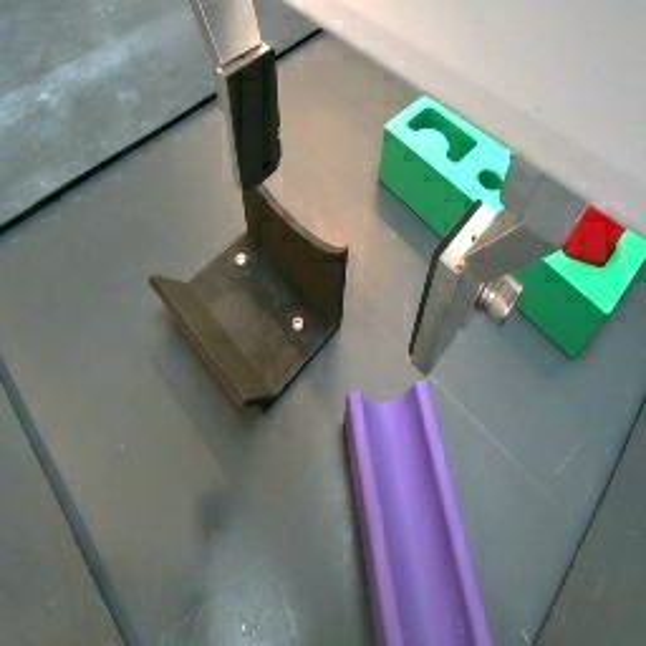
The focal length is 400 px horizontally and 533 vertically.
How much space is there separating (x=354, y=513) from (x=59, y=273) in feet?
1.027

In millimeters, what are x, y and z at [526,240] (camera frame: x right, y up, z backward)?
(51, 15, -95)

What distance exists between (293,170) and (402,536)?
0.302 m

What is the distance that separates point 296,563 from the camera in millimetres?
261

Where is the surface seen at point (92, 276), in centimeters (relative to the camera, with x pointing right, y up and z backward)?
(-20.9, 3.3, -36.5)

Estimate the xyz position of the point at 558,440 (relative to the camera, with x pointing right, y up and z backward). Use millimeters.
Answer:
(187, -68, -300)

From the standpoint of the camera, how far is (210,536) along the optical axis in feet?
0.880

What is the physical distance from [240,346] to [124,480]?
0.370ft

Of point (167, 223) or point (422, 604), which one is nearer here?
point (422, 604)

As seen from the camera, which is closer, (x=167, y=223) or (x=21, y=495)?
(x=21, y=495)

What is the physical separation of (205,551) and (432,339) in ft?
0.679

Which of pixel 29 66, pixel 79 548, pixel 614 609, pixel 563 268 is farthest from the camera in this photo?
pixel 29 66

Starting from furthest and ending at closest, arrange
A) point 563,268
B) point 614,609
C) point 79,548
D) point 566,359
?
point 566,359, point 563,268, point 79,548, point 614,609

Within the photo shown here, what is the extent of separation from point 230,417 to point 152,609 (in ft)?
0.351

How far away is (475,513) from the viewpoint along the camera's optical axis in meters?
0.276

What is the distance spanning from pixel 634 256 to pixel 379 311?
0.682 feet

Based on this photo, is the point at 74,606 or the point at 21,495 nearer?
the point at 74,606

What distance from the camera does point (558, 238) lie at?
9.0 cm

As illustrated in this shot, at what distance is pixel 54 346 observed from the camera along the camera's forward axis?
33.2 cm

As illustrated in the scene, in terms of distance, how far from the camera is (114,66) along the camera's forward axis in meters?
0.429

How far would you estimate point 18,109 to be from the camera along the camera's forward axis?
38.7 centimetres

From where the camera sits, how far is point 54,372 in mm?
321

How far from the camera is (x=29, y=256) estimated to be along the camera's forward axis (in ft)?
1.229
